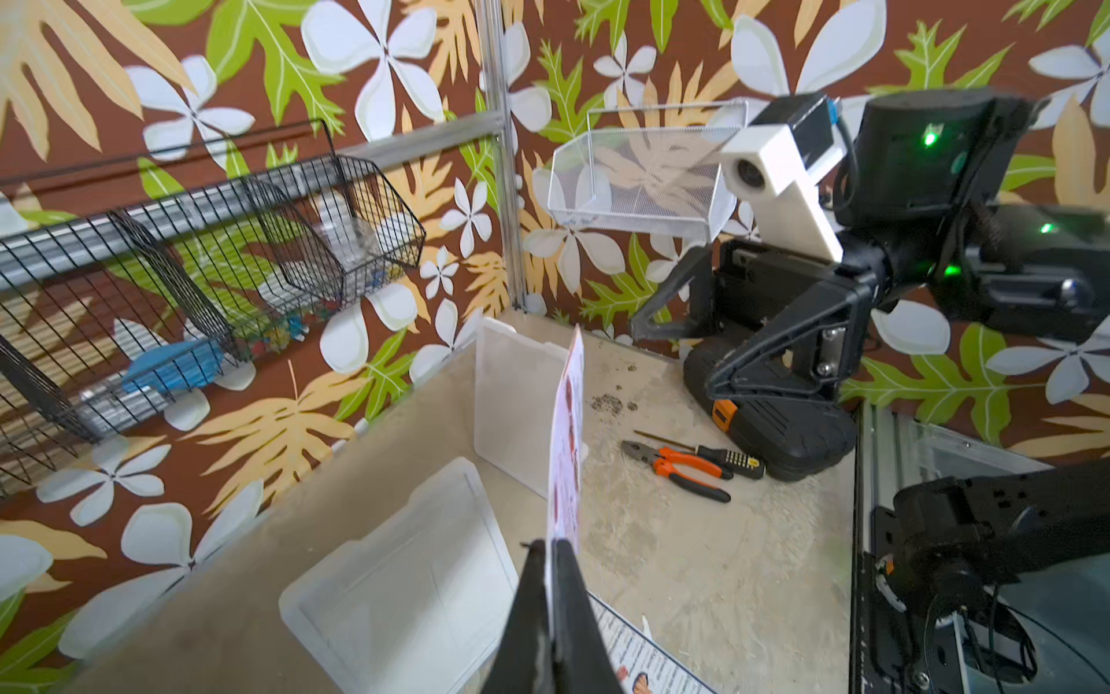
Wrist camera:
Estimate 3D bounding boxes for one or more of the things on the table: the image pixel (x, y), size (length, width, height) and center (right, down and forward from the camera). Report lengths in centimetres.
- orange-handled pliers: [663, 461]; [15.6, 5.0, 1.9]; [17.4, 17.1, 58.4] cm

